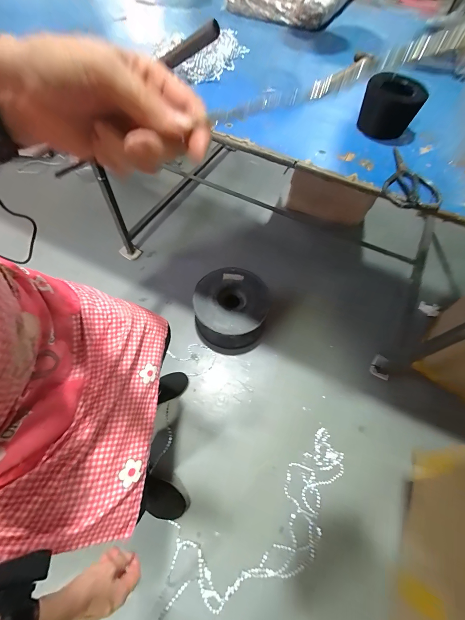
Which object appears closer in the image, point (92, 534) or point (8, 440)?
point (8, 440)

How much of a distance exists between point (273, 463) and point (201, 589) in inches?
14.69

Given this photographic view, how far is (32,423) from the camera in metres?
0.389

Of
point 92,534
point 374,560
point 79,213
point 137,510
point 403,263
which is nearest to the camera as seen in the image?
point 92,534

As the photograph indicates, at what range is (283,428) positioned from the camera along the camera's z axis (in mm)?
947

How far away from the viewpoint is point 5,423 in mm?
347

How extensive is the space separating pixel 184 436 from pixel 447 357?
3.154 ft

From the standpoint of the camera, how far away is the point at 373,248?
1.321 metres

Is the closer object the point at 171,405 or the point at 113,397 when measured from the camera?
the point at 113,397

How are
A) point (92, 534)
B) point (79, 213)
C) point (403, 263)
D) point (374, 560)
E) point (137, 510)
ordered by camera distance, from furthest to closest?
point (79, 213) → point (403, 263) → point (374, 560) → point (137, 510) → point (92, 534)

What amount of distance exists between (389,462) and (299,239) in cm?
107.0

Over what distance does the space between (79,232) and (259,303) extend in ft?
3.384

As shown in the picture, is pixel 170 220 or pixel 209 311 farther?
pixel 170 220

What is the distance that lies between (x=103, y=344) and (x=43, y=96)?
0.413 meters

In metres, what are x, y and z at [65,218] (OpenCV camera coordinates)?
(-0.846, -0.465, 1.364)

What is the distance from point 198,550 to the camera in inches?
30.51

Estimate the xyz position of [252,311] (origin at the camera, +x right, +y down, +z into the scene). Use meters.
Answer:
(0.078, 0.004, 1.036)

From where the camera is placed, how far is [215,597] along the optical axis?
0.730 m

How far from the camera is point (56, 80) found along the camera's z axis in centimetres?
15.0

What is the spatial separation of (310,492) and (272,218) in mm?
1252

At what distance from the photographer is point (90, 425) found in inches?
16.61

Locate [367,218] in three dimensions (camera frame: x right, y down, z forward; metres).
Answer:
(0.709, -0.478, 1.414)

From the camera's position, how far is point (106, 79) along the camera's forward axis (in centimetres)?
14.7
